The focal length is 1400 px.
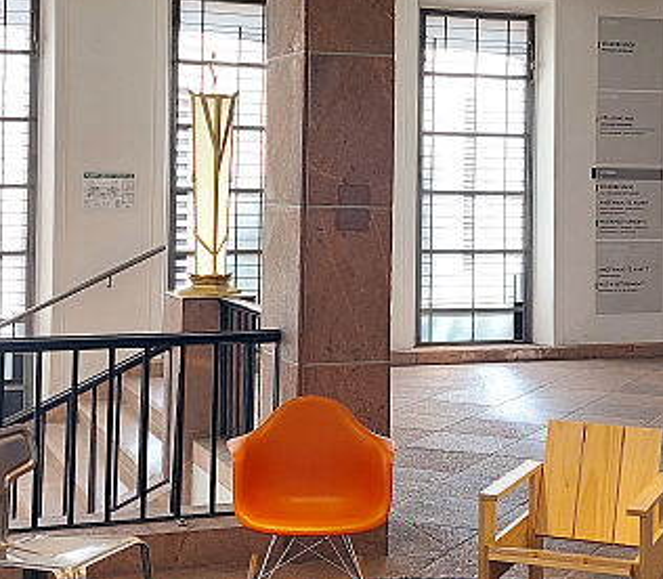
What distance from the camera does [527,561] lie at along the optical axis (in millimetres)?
4074

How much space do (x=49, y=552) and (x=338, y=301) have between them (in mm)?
1805

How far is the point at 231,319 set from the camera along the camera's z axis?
6.53 m

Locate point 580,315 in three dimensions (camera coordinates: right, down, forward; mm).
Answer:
(1934, 205, 10834)

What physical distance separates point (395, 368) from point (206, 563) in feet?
17.6

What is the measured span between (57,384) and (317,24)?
201 inches

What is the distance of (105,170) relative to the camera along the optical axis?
950cm

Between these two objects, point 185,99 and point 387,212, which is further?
point 185,99

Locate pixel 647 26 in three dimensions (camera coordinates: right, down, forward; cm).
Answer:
(245, -204, 1086)

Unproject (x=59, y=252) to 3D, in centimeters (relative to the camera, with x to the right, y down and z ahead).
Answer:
(-180, -24, 938)

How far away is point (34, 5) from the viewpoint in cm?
962

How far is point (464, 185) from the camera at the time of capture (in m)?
10.8

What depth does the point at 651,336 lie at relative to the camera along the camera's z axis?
11058mm

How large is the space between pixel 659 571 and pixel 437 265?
6647 millimetres

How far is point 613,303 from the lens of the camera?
1091 centimetres

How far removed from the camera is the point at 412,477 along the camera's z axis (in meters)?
6.37

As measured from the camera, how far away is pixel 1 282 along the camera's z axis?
966cm

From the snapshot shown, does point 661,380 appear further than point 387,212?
Yes

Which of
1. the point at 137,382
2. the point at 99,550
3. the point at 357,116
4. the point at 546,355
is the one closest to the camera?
the point at 99,550

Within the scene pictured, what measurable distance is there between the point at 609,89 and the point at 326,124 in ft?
20.7

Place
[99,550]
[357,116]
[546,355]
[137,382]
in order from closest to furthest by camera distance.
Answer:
[99,550]
[357,116]
[137,382]
[546,355]

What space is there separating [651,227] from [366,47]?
6.43 meters

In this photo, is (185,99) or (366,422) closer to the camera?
(366,422)
